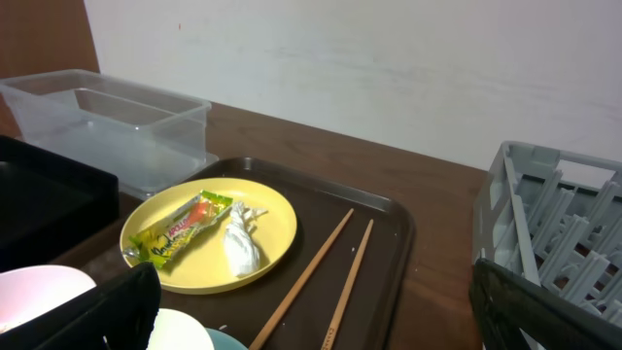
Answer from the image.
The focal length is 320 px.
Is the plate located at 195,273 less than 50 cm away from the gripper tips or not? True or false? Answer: True
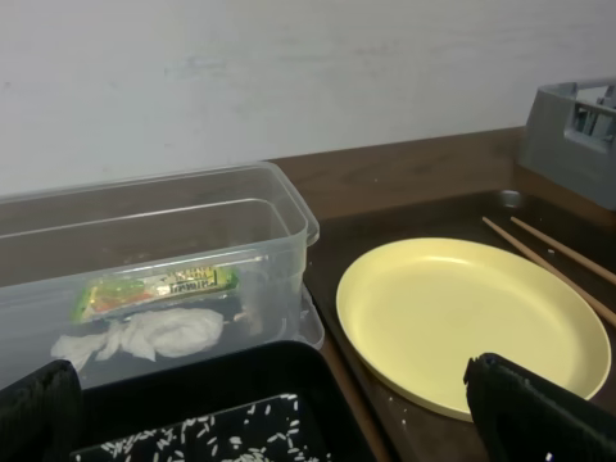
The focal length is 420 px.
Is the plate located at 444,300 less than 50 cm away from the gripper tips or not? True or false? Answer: True
